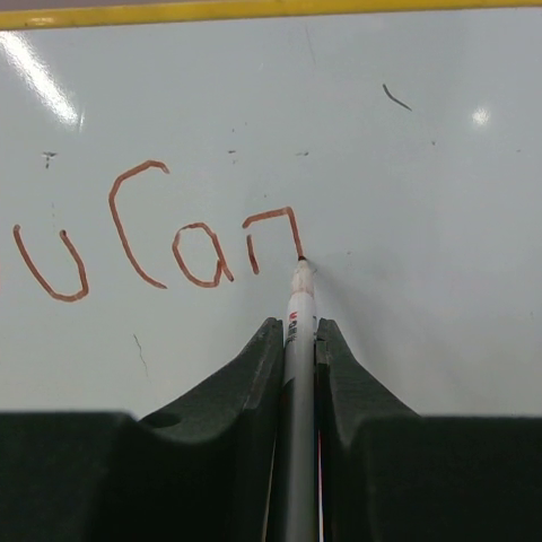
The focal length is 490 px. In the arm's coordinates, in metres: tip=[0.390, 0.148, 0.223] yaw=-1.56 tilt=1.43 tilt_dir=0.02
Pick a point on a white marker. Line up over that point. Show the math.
White marker: pixel (300, 296)
Where the gripper would land: (342, 461)
Gap right in the image ≈ -0.002 m
Gap up in the image ≈ 0.016 m
Image right, in the arm's axes = (cos(yaw), sin(yaw)) = (cos(-1.56), sin(-1.56)) = (0.011, -1.000)
Image up, in the arm's axes = (-sin(yaw), cos(yaw)) = (1.000, 0.011)
Move = gap right · image right + gap up · image up = -0.002 · (0.011, -1.000) + 0.016 · (1.000, 0.011) = (0.016, 0.002) m
Target = tip + move = (0.390, 0.148) + (0.016, 0.002) = (0.406, 0.150) m
Distance to move = √(0.016² + 0.002²) = 0.016 m
Lined up before the move (within 0.02 m)? 0.016 < 0.02, so yes
